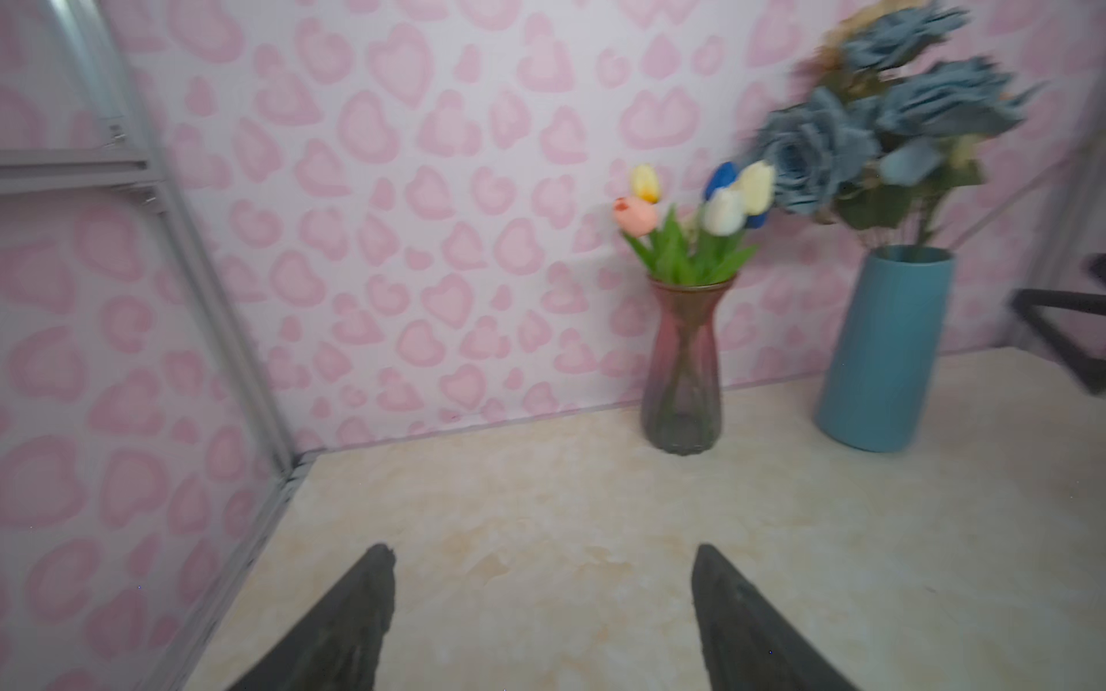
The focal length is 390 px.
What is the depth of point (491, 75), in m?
0.451
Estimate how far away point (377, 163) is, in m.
0.473
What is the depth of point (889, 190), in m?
0.374
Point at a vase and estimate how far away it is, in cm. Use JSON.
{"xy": [885, 353], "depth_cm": 42.2}
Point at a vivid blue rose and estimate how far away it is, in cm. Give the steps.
Pixel: (815, 140)
Endpoints: (799, 104), (844, 182)
Apparent size = √((844 − 799)² + (182 − 104)²) = 90 px
Real size ≈ 8.3 cm
Depth = focal length × real size ÷ apparent size = 390 × 8.3 ÷ 90 = 36.0 cm
